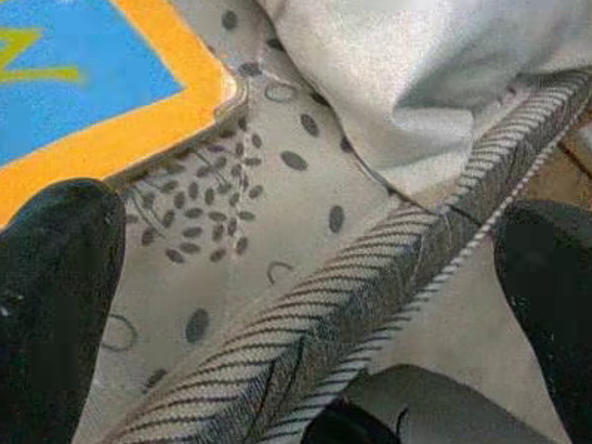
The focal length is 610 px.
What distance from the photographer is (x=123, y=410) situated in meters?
0.131

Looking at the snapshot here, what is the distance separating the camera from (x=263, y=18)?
0.191m

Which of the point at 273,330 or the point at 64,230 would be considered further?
the point at 273,330

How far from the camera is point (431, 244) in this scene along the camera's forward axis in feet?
0.613

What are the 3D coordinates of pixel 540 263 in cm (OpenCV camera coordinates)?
(3.7, 0.6, 9.4)

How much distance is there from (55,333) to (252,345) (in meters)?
0.079

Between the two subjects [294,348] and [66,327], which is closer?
[66,327]

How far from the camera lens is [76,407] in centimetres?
8.5

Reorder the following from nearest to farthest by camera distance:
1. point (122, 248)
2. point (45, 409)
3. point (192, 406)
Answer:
point (45, 409) → point (122, 248) → point (192, 406)

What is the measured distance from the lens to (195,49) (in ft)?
0.592

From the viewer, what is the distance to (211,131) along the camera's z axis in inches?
6.81

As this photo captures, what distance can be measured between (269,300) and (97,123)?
6.5 centimetres

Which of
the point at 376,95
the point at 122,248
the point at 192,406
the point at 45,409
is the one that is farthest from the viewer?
the point at 376,95

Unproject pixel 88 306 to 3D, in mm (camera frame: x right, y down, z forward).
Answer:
(-30, 12, 87)

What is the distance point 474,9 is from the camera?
0.153m

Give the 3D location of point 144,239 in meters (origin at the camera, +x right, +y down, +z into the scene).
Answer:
(-0.038, 0.004, 0.152)

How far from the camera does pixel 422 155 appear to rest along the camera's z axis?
177mm

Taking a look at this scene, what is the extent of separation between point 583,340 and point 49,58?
5.58 inches

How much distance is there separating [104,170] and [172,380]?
55 mm

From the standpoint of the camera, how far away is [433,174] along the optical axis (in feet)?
0.599

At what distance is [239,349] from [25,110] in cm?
8.0

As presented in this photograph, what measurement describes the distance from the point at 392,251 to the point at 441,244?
18 mm

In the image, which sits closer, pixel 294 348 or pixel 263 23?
pixel 294 348
